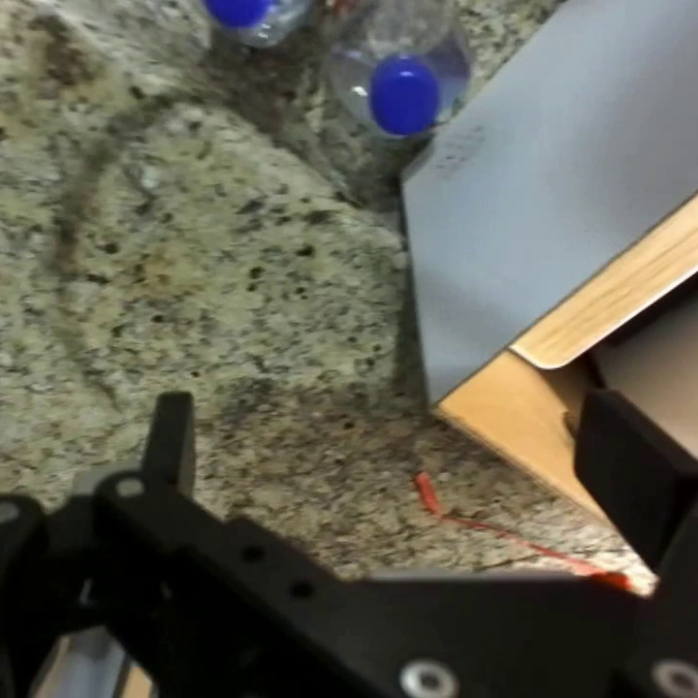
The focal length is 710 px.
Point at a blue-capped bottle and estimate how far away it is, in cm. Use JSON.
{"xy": [401, 59], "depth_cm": 30.7}
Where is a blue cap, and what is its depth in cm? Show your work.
Location: (405, 98)
Opposite edges: (405, 56), (405, 135)
Size in the image = 135 − 56 = 79 px
Physical size ≈ 3.2 cm
Distance = focal length × physical size / size in the image = 710 × 3.2 / 79 = 28.8 cm
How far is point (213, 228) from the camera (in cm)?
42.5
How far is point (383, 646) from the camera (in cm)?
7.4
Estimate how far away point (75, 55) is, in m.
0.371
